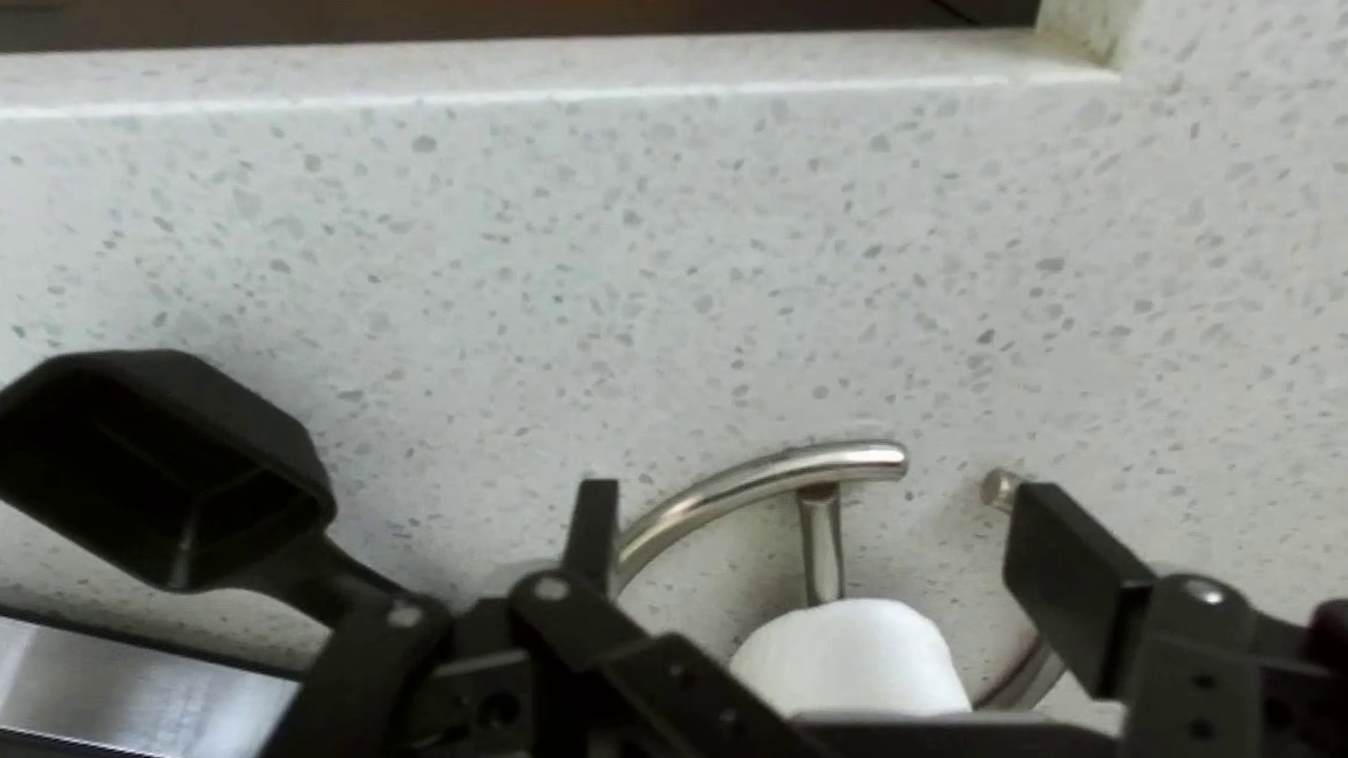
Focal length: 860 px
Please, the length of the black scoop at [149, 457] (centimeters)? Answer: ~7.4 centimeters
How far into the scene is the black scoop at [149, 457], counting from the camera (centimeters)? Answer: ~17.4 centimeters
